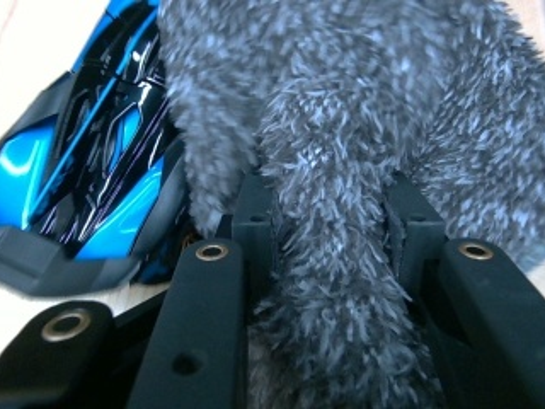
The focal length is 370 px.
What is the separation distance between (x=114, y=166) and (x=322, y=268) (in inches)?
2.92

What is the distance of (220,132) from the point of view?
0.330 feet

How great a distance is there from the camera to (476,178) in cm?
9.2

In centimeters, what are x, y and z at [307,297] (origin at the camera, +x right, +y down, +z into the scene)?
(0.7, 2.0, 7.8)

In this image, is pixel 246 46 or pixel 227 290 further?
pixel 246 46

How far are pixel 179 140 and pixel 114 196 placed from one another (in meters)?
0.03

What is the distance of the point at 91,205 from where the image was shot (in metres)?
0.11

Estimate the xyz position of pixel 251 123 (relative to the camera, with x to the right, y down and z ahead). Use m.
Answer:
(-0.006, -0.022, 0.101)

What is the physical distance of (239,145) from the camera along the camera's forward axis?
0.329ft

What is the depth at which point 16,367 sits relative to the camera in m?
0.05

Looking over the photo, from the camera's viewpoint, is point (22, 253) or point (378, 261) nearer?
point (378, 261)

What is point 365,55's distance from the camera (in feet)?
0.32

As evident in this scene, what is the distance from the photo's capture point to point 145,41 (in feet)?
0.36

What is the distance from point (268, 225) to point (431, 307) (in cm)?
3.8

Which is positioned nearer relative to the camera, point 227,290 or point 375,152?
point 227,290

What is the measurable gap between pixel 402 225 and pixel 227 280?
38mm

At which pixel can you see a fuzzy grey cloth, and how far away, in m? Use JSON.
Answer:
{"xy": [378, 128], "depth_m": 0.091}

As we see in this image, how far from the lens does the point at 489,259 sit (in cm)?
6.9
